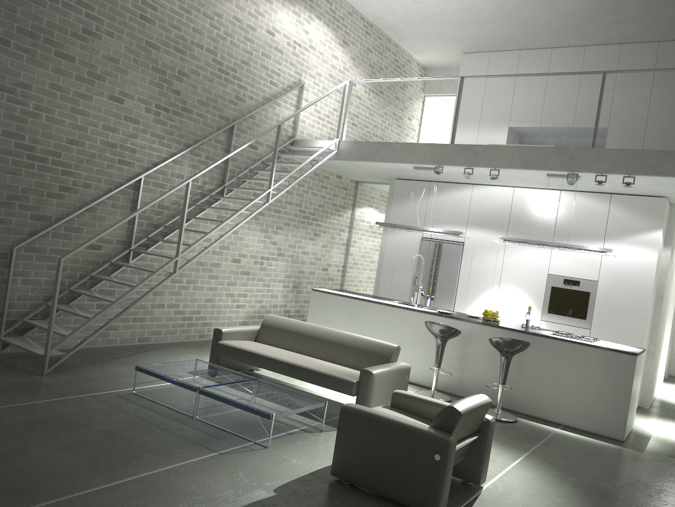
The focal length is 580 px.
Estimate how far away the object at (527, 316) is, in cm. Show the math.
Endpoints: (529, 305), (526, 330)
Real size: about 32.1 cm
Size in the image = sqrt((529 - 526)^2 + (330 - 305)^2) = 25 px
Distance = focal length * real size / size in the image = 580 * 32.1 / 25 = 744.7 cm
